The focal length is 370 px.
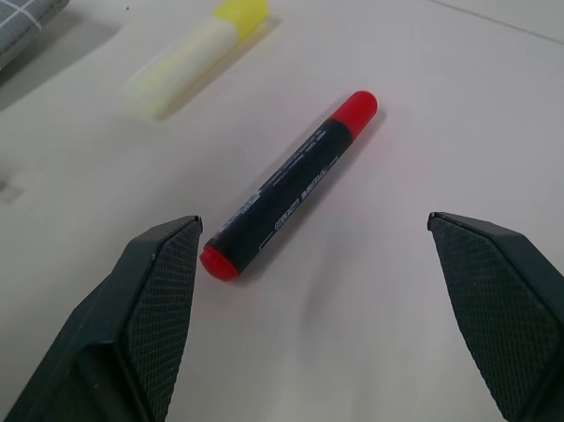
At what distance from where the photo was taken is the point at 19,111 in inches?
8.07

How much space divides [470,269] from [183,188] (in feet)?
0.44

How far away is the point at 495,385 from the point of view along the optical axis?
7.2 cm

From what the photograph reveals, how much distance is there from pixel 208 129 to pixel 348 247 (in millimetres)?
100

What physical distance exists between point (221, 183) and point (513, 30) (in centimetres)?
23.6

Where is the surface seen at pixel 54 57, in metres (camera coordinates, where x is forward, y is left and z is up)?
(0.230, 0.144, 0.098)

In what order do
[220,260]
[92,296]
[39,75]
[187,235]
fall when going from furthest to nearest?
[39,75], [220,260], [187,235], [92,296]

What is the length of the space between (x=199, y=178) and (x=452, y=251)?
12.7 centimetres

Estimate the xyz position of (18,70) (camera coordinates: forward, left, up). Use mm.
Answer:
(224, 163, 87)

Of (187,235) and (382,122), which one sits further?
(382,122)

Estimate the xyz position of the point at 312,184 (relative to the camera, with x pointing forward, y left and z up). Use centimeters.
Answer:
(17.9, -1.5, 1.3)

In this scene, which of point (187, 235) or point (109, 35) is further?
point (109, 35)

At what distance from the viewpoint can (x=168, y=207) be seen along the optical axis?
173mm

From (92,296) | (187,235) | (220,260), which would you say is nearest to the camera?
(92,296)

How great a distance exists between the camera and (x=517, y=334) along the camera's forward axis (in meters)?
0.07

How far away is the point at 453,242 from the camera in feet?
0.29

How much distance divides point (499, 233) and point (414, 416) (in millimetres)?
77

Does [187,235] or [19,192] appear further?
[19,192]

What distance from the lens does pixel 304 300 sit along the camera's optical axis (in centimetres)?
15.0

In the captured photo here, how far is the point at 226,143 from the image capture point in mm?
197

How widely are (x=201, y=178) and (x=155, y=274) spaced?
11.9cm

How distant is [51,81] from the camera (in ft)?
0.72

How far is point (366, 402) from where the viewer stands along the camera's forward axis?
126mm
